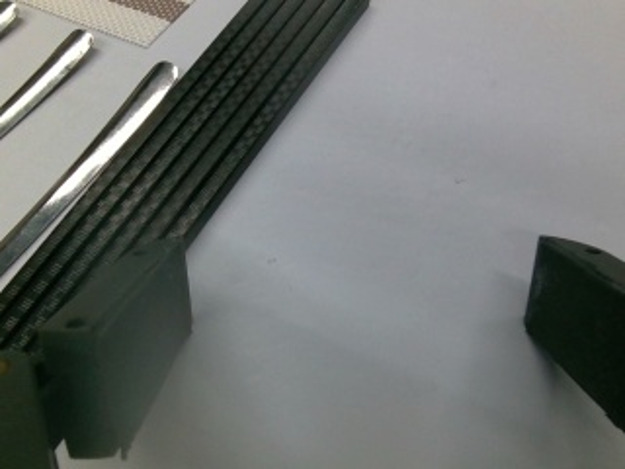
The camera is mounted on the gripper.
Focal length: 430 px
### distance from camera to the surface at (450, 262)? (Unit: millimeters)
approximately 107mm

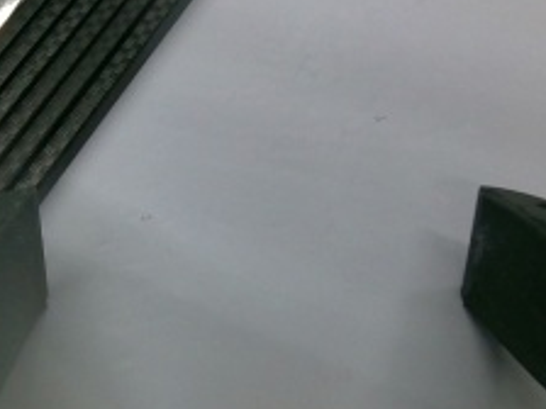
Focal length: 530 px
### distance from camera to the surface at (379, 20)? (Unit: millimeters)
approximately 135mm

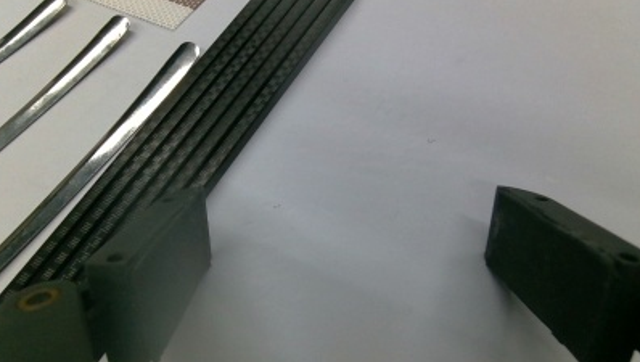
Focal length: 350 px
### distance from camera to the surface at (418, 15)? (Unit: millimeters)
approximately 149mm

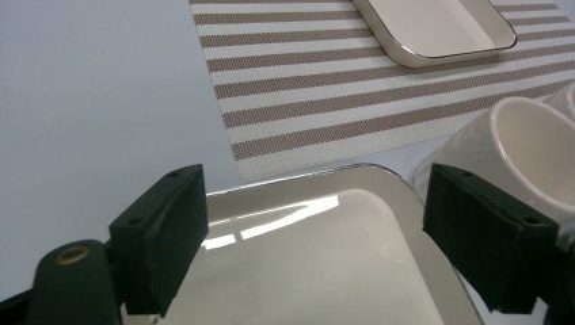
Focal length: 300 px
### distance from camera to the surface at (552, 182)? (Unit: millimeters)
approximately 157mm

